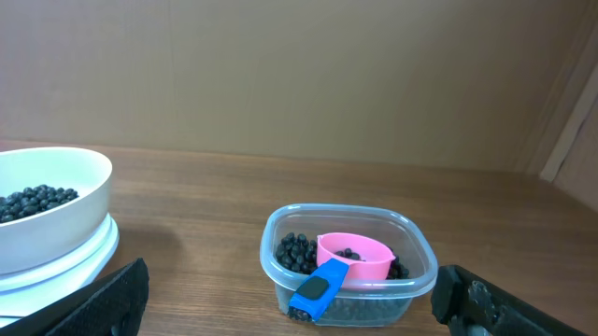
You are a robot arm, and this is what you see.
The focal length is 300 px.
Question: How far past the fingertips, in the pointing direction, is the white bowl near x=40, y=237? [centimetres]
Answer: 13.4

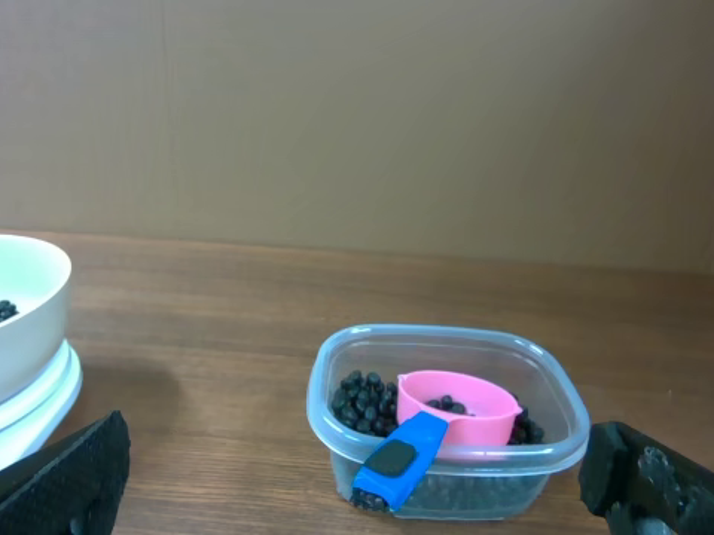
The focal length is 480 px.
Question: How far past the fingertips, in the pointing direction, is the pink scoop? [centimetres]
Answer: 13.1

